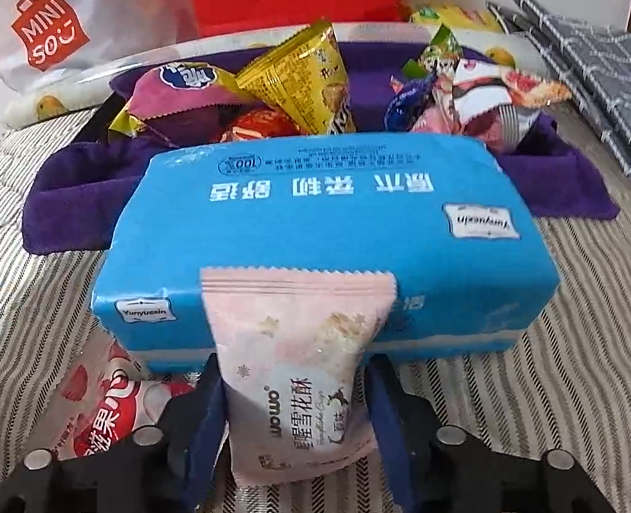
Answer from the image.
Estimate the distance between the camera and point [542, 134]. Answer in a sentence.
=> The distance from the camera to point [542, 134] comes out to 20.2 cm.
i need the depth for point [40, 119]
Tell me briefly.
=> The picture puts point [40, 119] at a depth of 34.3 cm.
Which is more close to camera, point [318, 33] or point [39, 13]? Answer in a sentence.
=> Between point [318, 33] and point [39, 13], the one closer to the camera is point [318, 33].
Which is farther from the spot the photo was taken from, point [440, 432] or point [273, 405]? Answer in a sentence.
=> Comparing point [440, 432] with point [273, 405], the object at greater depth is point [273, 405].
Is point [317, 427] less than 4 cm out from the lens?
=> No.
